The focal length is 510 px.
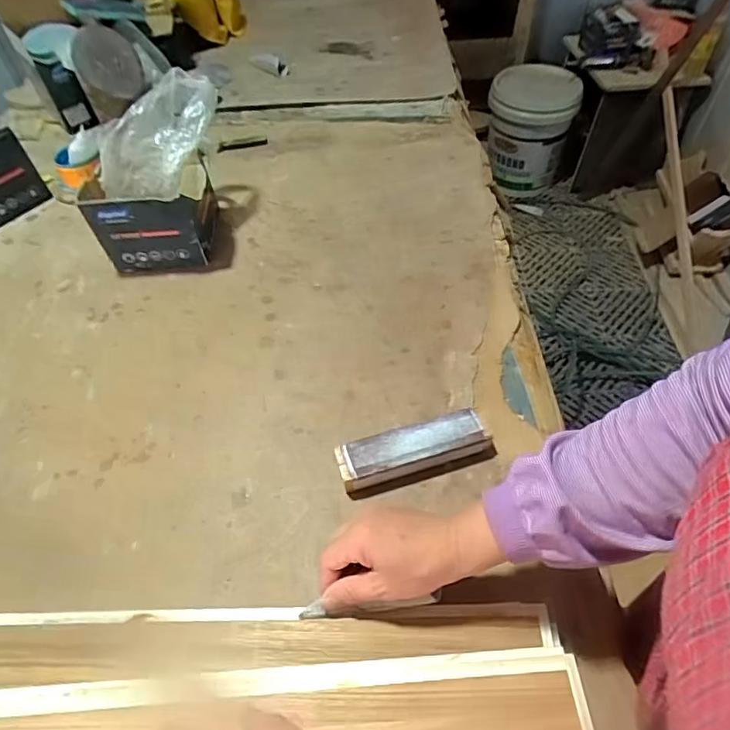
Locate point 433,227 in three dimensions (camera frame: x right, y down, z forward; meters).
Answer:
(0.100, -0.202, 0.748)

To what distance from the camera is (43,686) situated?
387 mm

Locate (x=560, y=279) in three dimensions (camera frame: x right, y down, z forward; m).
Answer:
(0.653, -0.284, 1.699)

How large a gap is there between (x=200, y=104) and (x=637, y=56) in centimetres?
175.4

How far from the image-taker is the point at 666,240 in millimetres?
1661

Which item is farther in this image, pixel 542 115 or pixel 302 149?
pixel 542 115

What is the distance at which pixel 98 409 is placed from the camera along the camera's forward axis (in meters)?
0.571

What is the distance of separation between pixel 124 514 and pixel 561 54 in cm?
215.1

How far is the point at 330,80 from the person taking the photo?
964 mm

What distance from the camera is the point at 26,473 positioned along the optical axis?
0.533 m

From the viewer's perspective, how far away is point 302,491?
0.514 meters

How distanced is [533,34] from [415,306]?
2.205 m

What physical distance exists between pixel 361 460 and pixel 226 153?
58.7cm

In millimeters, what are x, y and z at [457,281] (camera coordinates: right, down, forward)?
(123, -112, 682)

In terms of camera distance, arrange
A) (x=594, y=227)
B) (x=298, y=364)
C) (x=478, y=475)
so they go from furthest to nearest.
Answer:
(x=594, y=227), (x=298, y=364), (x=478, y=475)

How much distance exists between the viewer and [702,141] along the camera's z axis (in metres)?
1.698

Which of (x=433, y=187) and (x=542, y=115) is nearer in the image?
(x=433, y=187)

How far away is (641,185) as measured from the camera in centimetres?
200.6

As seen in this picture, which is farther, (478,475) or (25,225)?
(25,225)

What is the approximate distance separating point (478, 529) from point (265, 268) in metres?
0.469

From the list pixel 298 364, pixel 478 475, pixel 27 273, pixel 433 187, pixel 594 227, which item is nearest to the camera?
pixel 478 475

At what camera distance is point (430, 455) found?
1.656 feet

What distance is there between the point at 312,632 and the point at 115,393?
0.351 m
